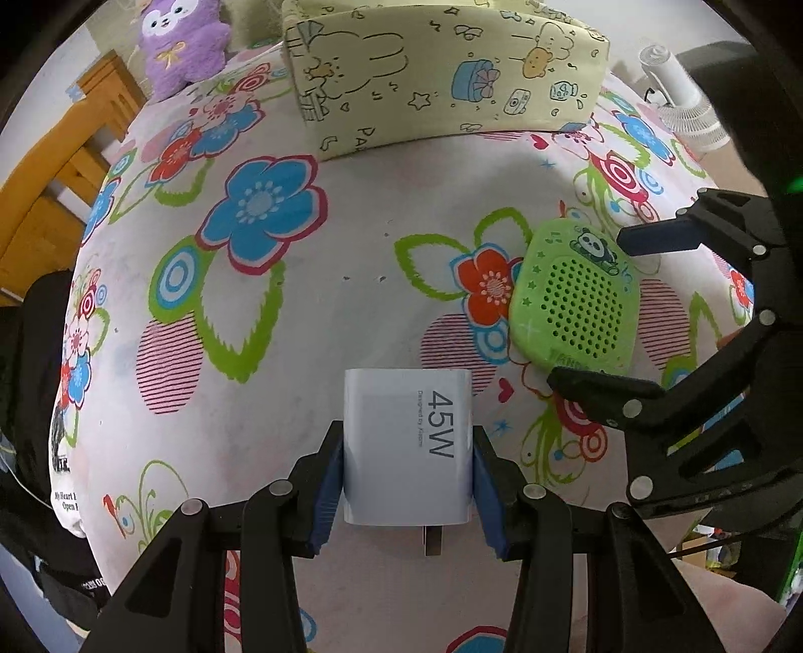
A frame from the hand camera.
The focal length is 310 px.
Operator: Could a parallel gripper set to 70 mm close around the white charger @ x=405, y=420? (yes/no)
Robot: Yes
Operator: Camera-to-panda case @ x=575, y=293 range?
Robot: Roughly 132 mm
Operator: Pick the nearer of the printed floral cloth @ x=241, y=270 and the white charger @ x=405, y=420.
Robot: The white charger
